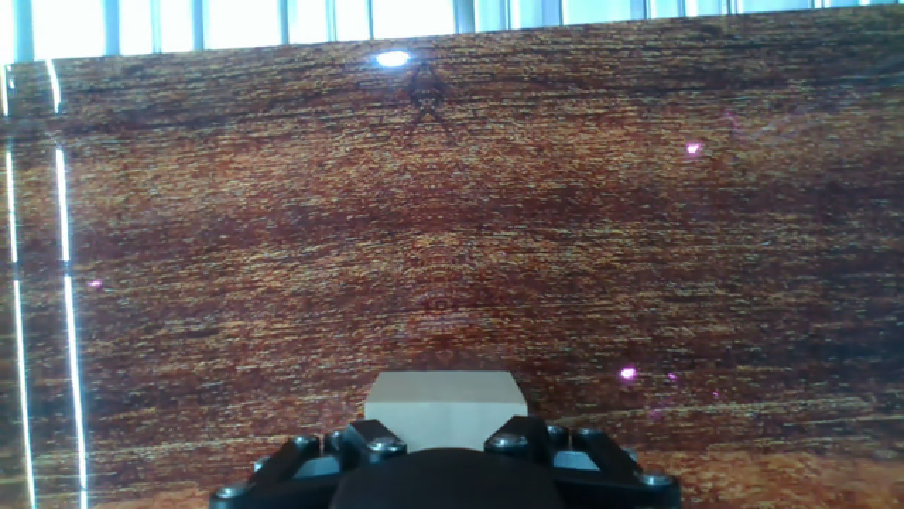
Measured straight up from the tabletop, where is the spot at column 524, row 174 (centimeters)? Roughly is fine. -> It's 0 centimetres up.
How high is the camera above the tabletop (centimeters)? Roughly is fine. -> The camera is at 29 centimetres.
